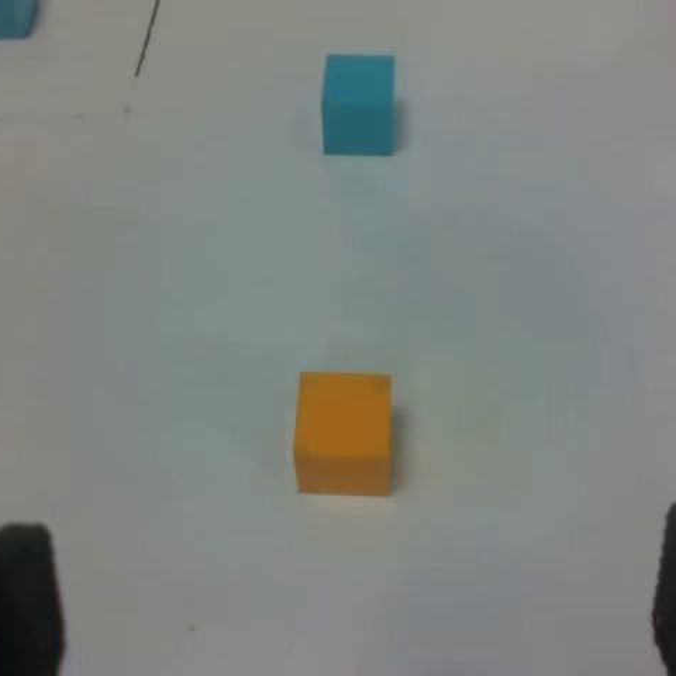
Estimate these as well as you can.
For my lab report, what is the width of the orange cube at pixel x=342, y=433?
Approximately 4.0 cm
